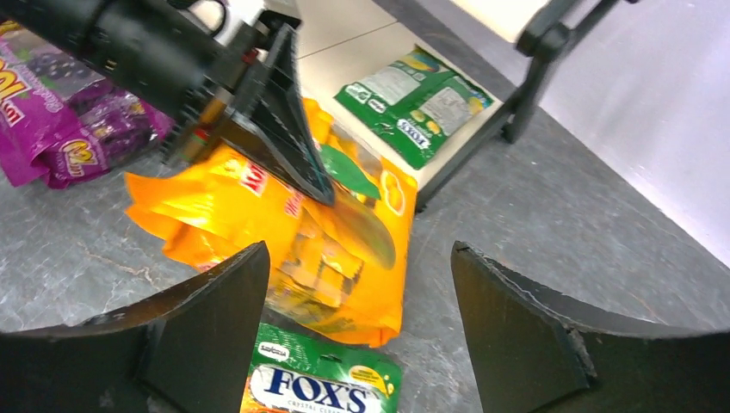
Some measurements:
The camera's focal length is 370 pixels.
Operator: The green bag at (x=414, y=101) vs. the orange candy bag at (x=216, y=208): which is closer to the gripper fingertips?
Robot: orange candy bag
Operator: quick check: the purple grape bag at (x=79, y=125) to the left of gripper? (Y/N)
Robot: Y.
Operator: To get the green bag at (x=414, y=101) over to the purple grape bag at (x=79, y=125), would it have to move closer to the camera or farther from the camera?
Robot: closer
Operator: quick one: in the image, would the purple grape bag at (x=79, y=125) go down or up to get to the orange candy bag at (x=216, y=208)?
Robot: down
